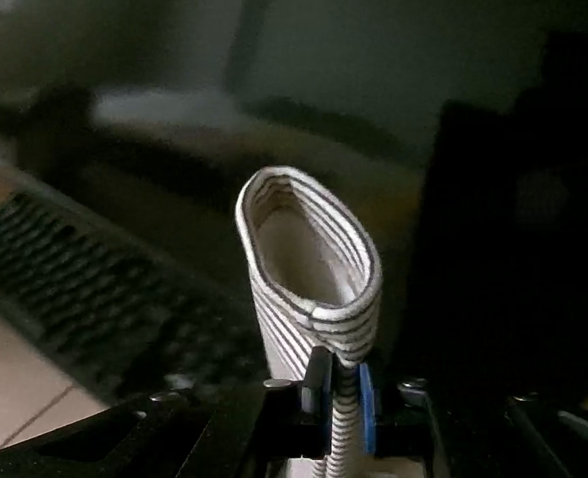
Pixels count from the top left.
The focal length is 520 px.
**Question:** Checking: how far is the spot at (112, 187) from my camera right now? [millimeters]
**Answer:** 424 millimeters

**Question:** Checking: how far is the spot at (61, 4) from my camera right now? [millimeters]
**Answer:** 377 millimeters

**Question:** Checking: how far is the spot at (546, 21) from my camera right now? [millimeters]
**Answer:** 225 millimeters

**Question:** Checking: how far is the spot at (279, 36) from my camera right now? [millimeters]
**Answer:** 302 millimeters

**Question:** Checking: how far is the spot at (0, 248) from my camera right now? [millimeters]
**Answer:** 478 millimeters

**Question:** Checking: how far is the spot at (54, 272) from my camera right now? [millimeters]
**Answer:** 459 millimeters

